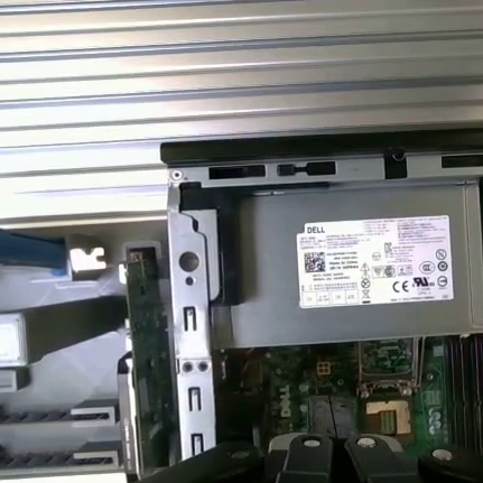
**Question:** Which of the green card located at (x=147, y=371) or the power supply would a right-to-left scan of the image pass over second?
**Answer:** the green card

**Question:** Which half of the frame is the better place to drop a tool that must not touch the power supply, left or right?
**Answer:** left

